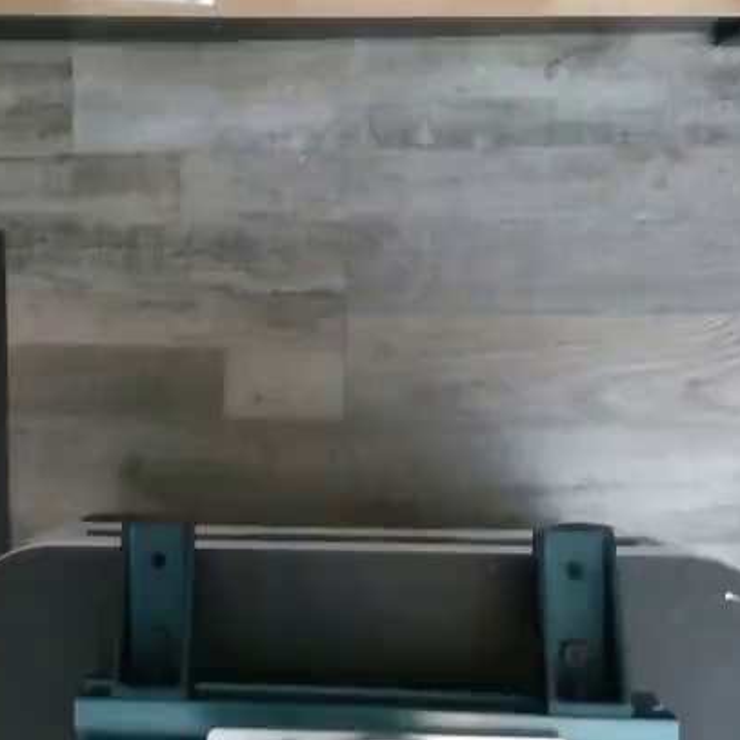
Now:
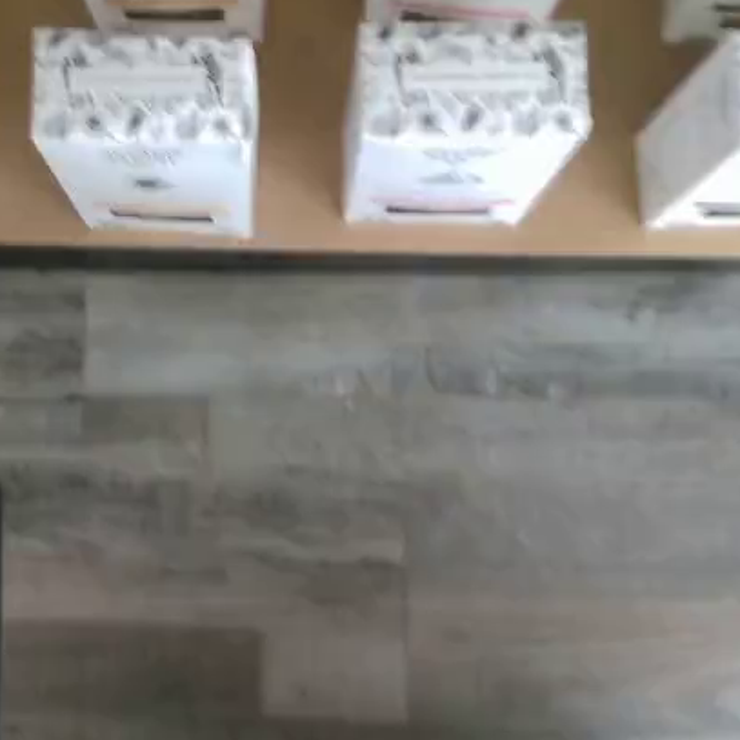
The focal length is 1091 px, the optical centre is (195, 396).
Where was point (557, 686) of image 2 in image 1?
[468, 389]
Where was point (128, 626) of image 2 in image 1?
[114, 348]
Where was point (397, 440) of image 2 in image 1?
[341, 188]
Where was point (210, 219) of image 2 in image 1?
out of view
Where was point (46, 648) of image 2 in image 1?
[47, 367]
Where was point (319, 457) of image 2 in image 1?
[274, 204]
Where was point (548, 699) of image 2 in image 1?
[460, 400]
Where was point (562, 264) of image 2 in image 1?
[489, 27]
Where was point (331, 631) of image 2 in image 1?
[283, 349]
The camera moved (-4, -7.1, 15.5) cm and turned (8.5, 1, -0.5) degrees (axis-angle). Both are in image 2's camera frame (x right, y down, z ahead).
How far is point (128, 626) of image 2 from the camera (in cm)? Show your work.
Match in image 1: (114, 348)
Lens distortion: small
With the camera's turn undone = (114, 348) rotated by (-8.5, -1, 0.5) degrees = (94, 510)
Parallax in y = 510 - 626 = -116 px
Pixels from centre = 510 - 396 = 114 px
Depth = (focal length · move down - pixels from centre · move ahead) / parallax = (1091 · (-7.1) - 114 · 15.5) / (-116) = (-7746.1 - 1767) / (-116) = -9513.1 / (-116) = 82.0 cm
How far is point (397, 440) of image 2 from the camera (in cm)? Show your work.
Match in image 1: (341, 188)
Lens distortion: small
With the camera's turn undone = (341, 188) rotated by (-8.5, -1, 0.5) degrees = (320, 354)
Parallax in y = 354 - 440 = -86 px
Pixels from centre = 354 - 396 = -42 px
Depth = (focal length · move down - pixels from centre · move ahead) / parallax = (1091 · (-7.1) - (-42) · 15.5) / (-86) = (-7746.1 - (-651)) / (-86) = -7095.1 / (-86) = 82.5 cm
